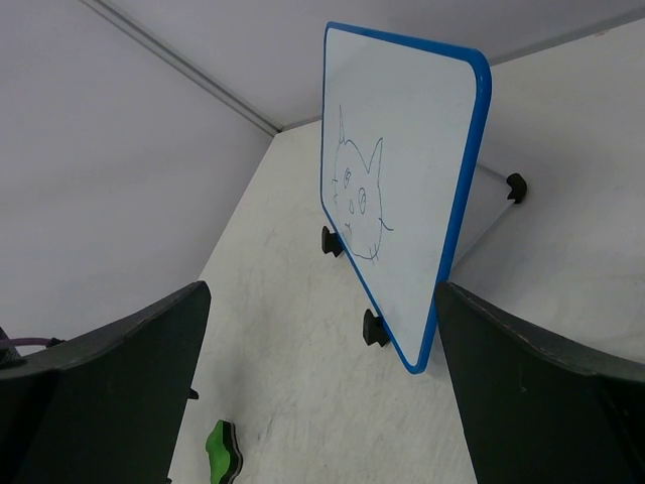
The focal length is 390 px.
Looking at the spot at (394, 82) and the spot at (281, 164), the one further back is the spot at (281, 164).
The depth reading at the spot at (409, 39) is 24 cm.
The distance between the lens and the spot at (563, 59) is 34 cm.
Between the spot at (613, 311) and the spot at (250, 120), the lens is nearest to the spot at (613, 311).
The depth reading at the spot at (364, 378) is 35 cm.
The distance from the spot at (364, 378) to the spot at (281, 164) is 54 cm.
